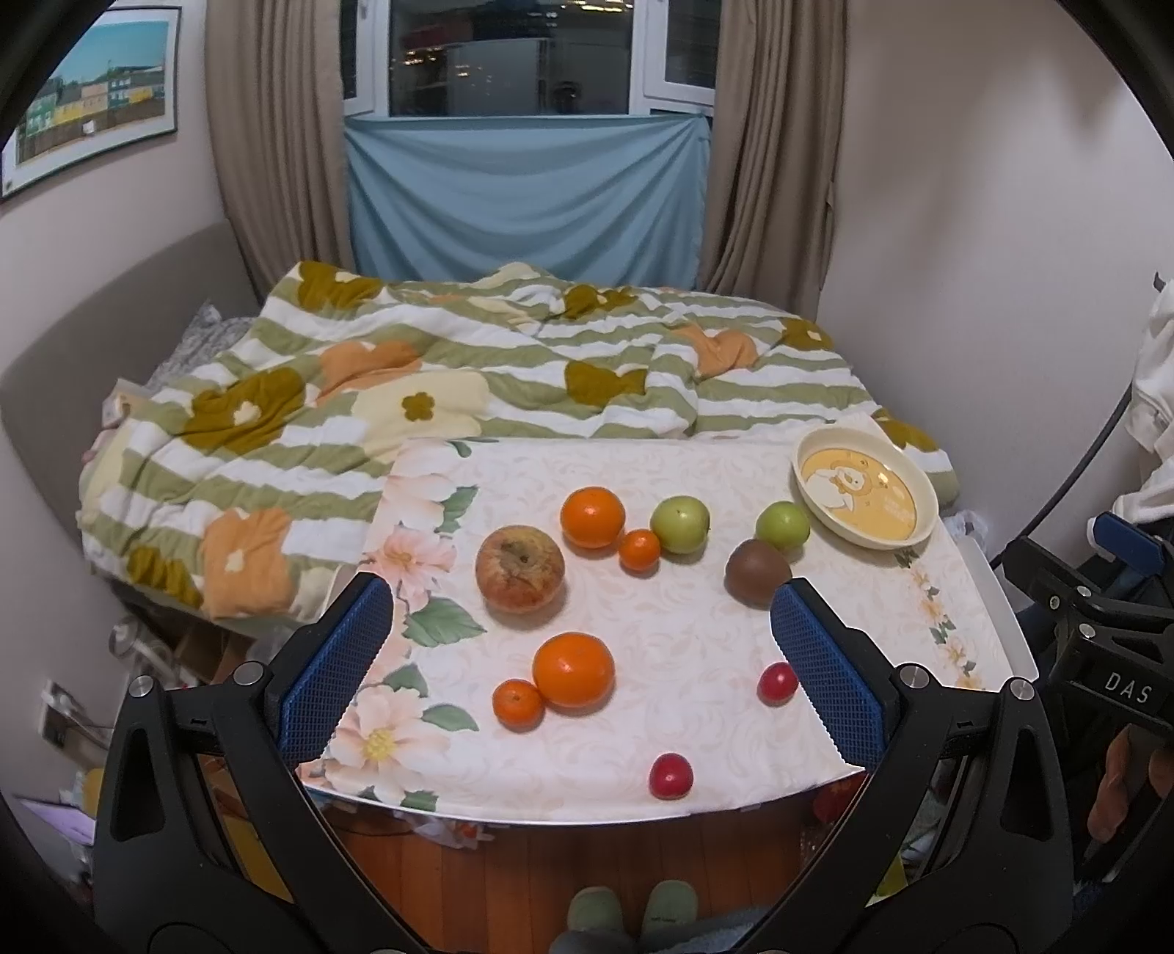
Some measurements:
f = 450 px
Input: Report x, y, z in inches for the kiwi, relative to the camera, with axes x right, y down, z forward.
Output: 5.8, 4.1, 13.9
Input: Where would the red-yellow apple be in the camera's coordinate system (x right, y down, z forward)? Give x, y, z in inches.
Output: -1.9, 3.5, 13.0
